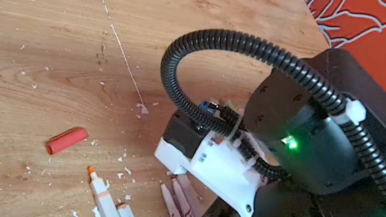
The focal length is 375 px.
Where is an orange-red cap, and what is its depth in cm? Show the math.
Position in the image: (66, 140)
Edges: (47, 149), (85, 130)
Span in pixels = sqrt((85 - 47)^2 + (149 - 130)^2) = 42 px
Actual span ≈ 4.2 cm
Distance = focal length * actual span / span in pixels = 375 * 4.2 / 42 = 37.5 cm
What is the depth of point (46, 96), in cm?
39.0
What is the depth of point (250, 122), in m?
0.240
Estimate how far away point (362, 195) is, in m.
0.232
